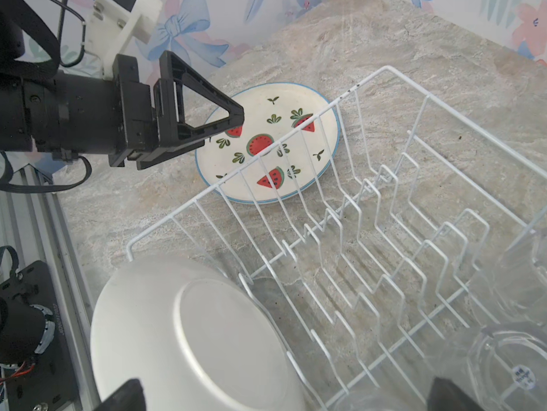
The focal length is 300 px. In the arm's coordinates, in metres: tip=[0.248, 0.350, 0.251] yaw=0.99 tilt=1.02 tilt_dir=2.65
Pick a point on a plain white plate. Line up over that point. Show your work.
Plain white plate: pixel (197, 363)
Where the gripper would land: (318, 410)
Gap right in the picture ≈ -0.067 m
Gap up in the picture ≈ 0.022 m
Picture right, in the arm's axes = (cos(yaw), sin(yaw)) = (cos(0.99), sin(0.99)) = (0.549, 0.836)
Picture up, in the arm's axes = (-sin(yaw), cos(yaw)) = (-0.836, 0.549)
Move = gap right * picture right + gap up * picture up = -0.067 * (0.549, 0.836) + 0.022 * (-0.836, 0.549) = (-0.055, -0.044) m
New position = tip + move = (0.248, 0.350) + (-0.055, -0.044) = (0.193, 0.306) m
Distance to move = sqrt((-0.055)^2 + (-0.044)^2) = 0.070 m
Lined up already (within 0.02 m)? 0.070 >= 0.02, so no
